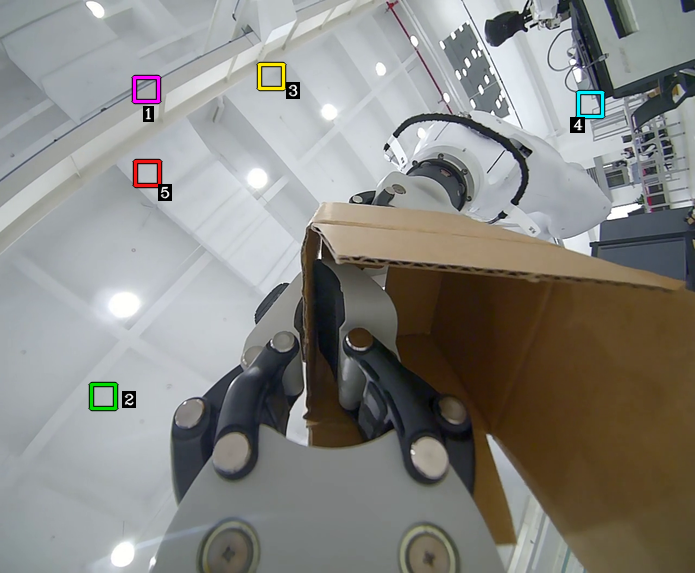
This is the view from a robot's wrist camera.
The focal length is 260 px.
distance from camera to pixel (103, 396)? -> 260 cm
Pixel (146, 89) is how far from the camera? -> 247 cm
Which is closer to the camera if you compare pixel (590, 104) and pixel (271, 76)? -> Pixel (271, 76)
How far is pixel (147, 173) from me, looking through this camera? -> 274 cm
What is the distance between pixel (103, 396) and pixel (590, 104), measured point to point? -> 954 cm
